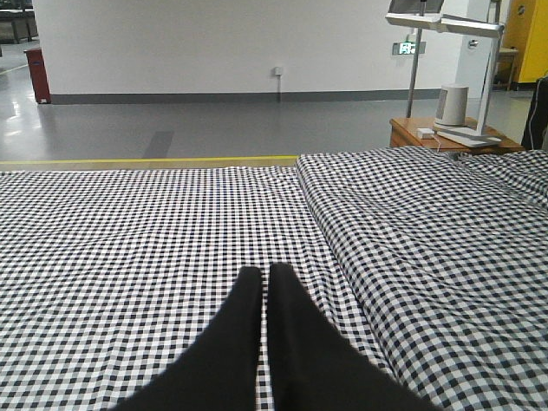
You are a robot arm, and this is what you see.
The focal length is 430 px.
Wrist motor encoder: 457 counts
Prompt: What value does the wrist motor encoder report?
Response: 457 counts

Prompt: how far away is the point at column 536, row 186 from the camera in this shot
Reply in plain English.
Response: Roughly 1.19 m.

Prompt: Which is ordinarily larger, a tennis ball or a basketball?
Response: A basketball

Prompt: Which one is more in the foreground, the point at column 144, row 197 or the point at column 486, row 224? Reply in plain English.
Response: I'd say the point at column 486, row 224.

Prompt: delta depth the point at column 33, row 178 vs the check cloth located at column 154, row 249? Reply in plain English.
Response: About 0.37 m further away.

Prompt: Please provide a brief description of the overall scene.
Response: The photo shows an indoor space in which a broad surface covered with black-and-white checked fabric fills most of the foreground. Behind it are a grey floor and a white wall with a dark strip along its base. At the upper right, a wooden surface holds a pale object beside a white stand.

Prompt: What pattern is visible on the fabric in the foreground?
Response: The fabric has a small black-and-white checked pattern.

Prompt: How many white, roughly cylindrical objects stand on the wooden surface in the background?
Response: There is one such object.

